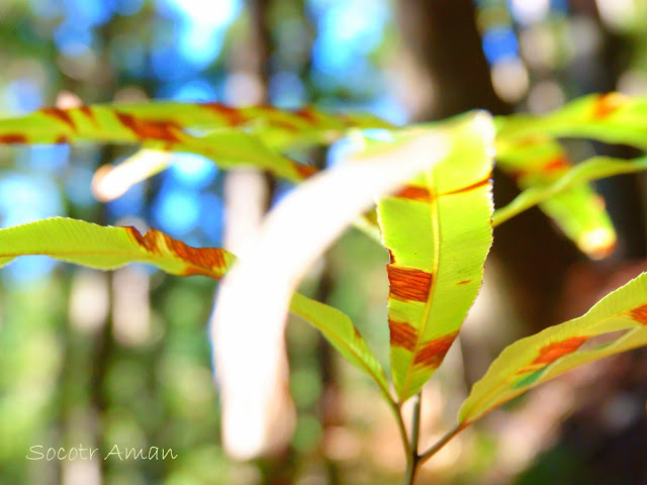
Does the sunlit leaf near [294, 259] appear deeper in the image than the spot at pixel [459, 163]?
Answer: No
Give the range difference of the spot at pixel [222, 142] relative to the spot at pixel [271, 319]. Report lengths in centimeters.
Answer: 11.9 cm
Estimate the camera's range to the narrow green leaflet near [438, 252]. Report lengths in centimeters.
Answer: 20.4 cm
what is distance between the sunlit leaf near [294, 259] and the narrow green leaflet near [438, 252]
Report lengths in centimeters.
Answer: 6.2 cm
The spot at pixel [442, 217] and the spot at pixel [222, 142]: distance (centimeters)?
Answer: 10.8 cm
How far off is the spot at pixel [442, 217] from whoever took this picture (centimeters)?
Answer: 19.7 cm
